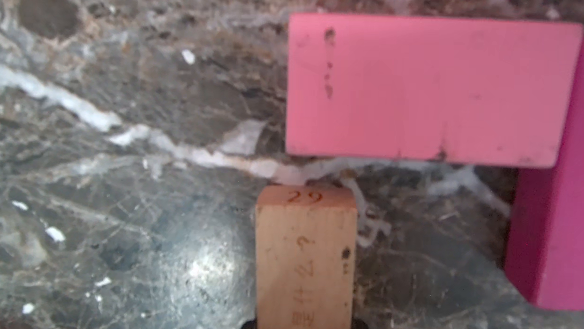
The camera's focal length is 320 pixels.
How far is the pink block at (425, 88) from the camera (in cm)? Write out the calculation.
Physical size ~ 6.0 cm
Edge pixels: (288, 82), (571, 96)
Size in the image = sqrt((571 - 288)**2 + (96 - 82)**2) = 283 px
Distance from the camera = focal length * physical size / size in the image = 320 * 6.0 / 283 = 6.8 cm
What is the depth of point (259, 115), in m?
0.086
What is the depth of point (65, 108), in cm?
8.8
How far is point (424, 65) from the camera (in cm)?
6.7
